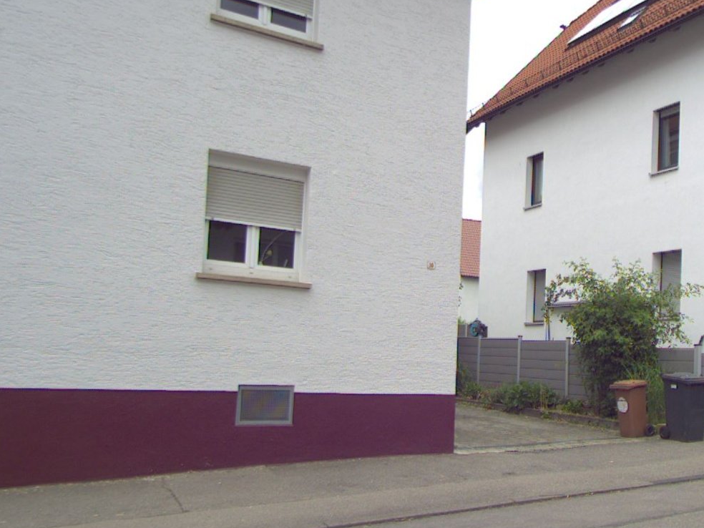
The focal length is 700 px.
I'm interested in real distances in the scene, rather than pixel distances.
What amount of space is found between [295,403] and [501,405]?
7.80m

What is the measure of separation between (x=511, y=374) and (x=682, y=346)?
5.14 meters

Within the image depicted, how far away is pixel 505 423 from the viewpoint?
12.1 metres

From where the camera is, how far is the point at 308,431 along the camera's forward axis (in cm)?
872

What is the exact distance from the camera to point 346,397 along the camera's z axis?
894cm

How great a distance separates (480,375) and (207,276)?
32.1ft

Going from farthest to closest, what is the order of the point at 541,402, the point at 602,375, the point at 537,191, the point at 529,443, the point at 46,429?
1. the point at 537,191
2. the point at 541,402
3. the point at 602,375
4. the point at 529,443
5. the point at 46,429

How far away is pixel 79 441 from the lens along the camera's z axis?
775 centimetres

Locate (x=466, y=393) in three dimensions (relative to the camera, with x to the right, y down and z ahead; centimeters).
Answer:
(283, 306, 1700)

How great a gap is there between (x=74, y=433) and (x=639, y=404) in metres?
8.39

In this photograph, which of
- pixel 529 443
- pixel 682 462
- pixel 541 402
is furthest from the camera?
pixel 541 402

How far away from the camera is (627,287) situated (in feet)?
45.0

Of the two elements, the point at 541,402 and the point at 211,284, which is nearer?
the point at 211,284

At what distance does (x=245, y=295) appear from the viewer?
28.1 ft

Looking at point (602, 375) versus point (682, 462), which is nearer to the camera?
point (682, 462)

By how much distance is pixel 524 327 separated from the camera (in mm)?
19641

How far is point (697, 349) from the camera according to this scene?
38.0 feet

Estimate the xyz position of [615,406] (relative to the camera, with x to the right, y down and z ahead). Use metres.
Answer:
(4.43, 2.28, 11.27)

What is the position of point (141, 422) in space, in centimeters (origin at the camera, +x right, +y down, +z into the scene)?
(-228, 168, 800)

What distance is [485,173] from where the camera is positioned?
73.1ft

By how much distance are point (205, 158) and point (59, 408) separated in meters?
3.09

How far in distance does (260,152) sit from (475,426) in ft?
19.9
